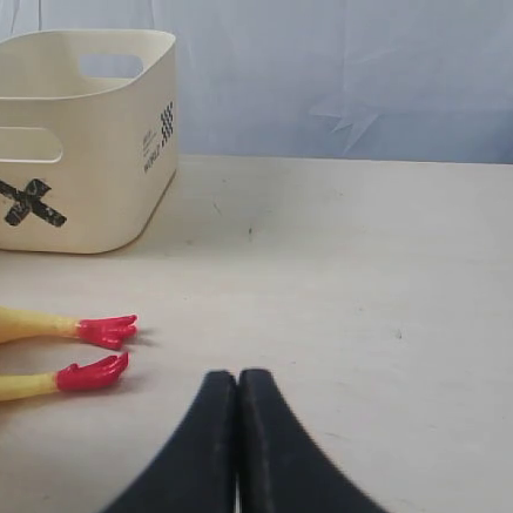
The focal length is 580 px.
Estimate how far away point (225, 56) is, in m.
0.761
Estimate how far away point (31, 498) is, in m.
0.310
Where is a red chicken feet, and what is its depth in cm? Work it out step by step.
Position in the image: (100, 375)
Edge pixels: (56, 383), (125, 368)
Size in pixels = sqrt((125 - 56)^2 + (383 - 368)^2) = 71 px
True size: about 4.3 cm
Depth = focal length * true size / size in pixels = 580 * 4.3 / 71 = 35.1 cm
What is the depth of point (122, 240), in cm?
51.5
